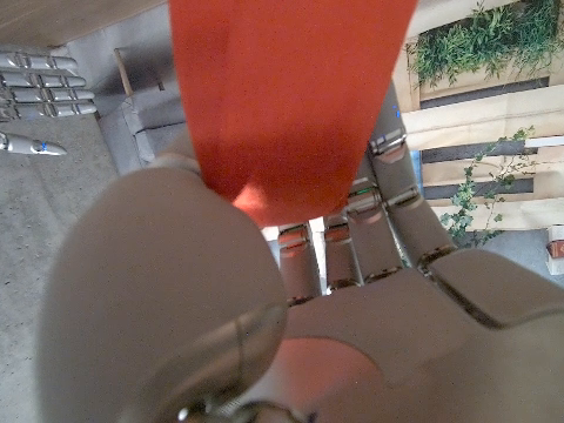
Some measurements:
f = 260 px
the surface at (x=129, y=150) distance from viewpoint: 36 inches
camera range to the surface at (x=167, y=55): 29 inches
depth at the surface at (x=87, y=76): 33 inches
the surface at (x=417, y=93) camera distance: 21 inches
